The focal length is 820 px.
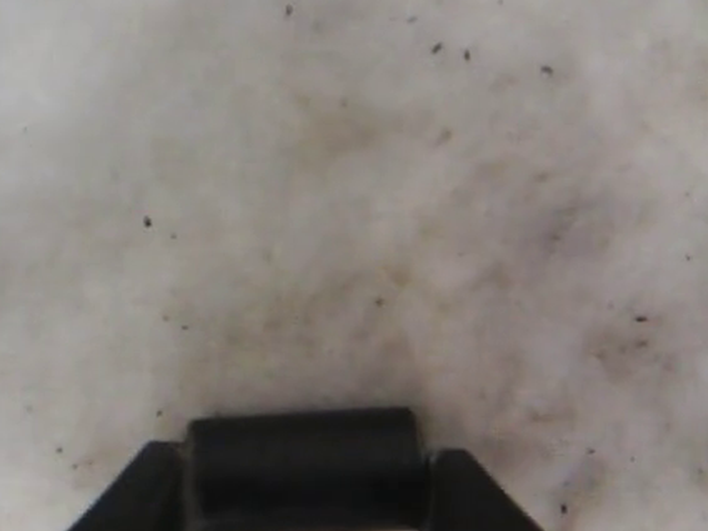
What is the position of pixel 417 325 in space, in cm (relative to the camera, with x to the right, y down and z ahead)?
(1.0, 0.9, 12.6)

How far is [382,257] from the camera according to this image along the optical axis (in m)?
0.123

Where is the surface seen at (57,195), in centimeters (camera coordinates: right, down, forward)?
(-4.2, -1.0, 11.5)

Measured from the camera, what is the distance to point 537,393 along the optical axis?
130mm

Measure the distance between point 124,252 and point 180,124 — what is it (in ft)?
0.067

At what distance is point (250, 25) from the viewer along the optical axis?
114 mm

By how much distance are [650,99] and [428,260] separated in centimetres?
3.9

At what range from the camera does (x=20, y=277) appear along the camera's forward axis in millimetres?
117

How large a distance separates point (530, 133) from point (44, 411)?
8.3 cm

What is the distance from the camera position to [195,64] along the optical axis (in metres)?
0.114

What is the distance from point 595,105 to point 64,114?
2.98 inches

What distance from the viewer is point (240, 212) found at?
119 millimetres

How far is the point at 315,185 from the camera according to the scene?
12.0 centimetres

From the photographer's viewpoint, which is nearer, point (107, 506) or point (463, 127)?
point (107, 506)

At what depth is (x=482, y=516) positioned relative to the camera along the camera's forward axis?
93mm

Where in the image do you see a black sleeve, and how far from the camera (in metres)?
[304, 475], 0.114 metres

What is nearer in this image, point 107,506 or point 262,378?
point 107,506

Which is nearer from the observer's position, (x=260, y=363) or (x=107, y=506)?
(x=107, y=506)
